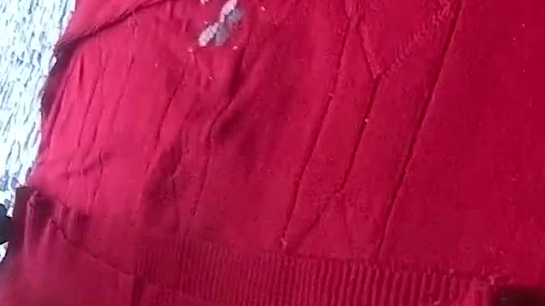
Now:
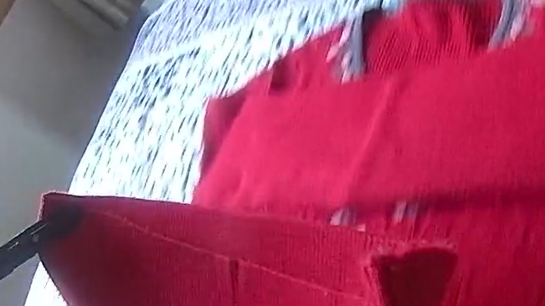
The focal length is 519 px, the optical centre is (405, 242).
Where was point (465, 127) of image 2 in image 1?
out of view
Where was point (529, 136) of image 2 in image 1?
out of view
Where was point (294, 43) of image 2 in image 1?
out of view
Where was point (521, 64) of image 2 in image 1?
out of view
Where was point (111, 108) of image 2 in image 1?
out of view
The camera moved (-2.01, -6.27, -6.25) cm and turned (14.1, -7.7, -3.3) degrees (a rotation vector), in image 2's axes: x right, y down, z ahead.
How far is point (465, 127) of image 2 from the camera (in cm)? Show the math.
Same point in image 1: out of view, so can't triangulate
Estimated depth ≈ 30.6 cm
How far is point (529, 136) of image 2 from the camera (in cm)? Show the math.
Same point in image 1: out of view, so can't triangulate
Estimated depth ≈ 27.2 cm
